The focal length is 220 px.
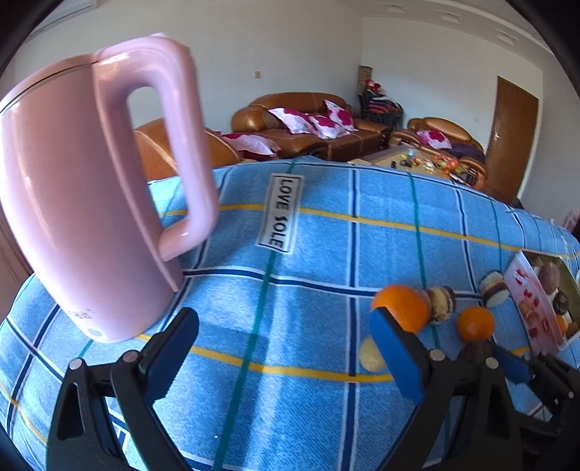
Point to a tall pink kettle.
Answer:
(83, 203)

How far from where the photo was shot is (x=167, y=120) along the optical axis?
0.10 meters

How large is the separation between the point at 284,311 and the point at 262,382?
0.06 meters

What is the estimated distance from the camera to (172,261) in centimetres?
18.4

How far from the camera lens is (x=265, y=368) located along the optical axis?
0.14 metres

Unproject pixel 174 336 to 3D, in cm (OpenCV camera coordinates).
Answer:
(-4.7, 3.8, 8.2)

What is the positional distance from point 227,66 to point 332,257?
8.012ft

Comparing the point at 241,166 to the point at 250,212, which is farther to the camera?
the point at 241,166

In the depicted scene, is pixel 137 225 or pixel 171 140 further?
pixel 137 225

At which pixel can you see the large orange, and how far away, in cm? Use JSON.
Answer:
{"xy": [401, 308], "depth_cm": 13.5}

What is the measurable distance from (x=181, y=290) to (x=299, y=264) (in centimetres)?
11.7

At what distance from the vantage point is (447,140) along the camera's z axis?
2310mm

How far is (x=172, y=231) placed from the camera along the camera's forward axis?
16.2 centimetres

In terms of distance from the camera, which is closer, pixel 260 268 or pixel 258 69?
pixel 260 268

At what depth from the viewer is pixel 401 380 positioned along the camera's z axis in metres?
0.07

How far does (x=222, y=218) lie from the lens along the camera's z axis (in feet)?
0.78

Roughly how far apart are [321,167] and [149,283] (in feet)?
0.74

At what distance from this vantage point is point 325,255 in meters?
0.21

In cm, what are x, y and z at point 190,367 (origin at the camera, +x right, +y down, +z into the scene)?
(-6.6, 8.5, 13.1)
